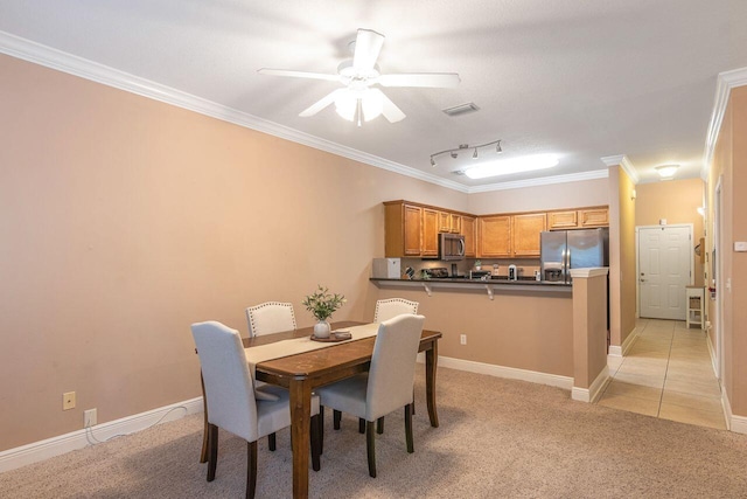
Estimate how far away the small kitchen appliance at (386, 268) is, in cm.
527.0
